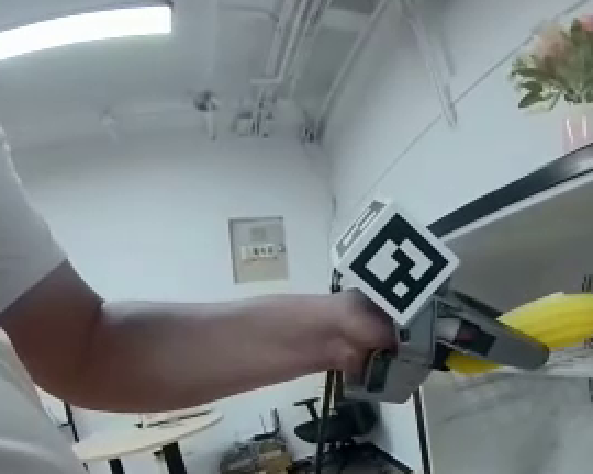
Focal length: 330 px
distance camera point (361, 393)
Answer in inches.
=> Approx. 10.6 inches.
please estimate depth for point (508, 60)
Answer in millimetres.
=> Approx. 1195 millimetres.
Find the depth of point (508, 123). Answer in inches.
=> Approx. 46.5 inches.
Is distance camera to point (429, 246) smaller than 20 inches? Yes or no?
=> Yes.
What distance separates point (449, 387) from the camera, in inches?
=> Approx. 15.8 inches.
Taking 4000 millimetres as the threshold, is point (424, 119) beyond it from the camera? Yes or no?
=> No.
